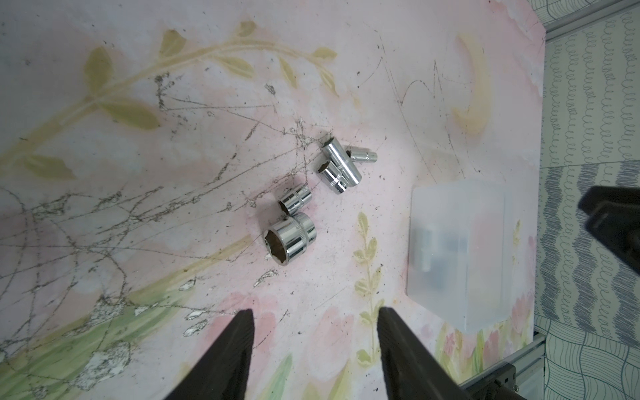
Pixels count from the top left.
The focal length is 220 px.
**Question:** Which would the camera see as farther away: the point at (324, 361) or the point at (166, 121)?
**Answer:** That would be the point at (324, 361).

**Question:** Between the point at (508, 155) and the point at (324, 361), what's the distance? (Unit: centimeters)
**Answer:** Roughly 49.2cm.

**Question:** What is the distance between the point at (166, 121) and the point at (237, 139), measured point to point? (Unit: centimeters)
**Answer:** 4.6cm or so.

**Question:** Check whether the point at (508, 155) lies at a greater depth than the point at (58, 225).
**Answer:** Yep

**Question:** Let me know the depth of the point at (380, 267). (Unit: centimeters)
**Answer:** Approximately 25.8cm.

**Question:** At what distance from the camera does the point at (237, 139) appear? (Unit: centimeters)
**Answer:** Around 17.5cm.

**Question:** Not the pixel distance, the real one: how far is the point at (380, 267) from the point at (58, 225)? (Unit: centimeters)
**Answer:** That's roughly 26.3cm.

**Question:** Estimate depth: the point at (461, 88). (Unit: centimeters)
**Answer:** Its depth is about 35.0cm.

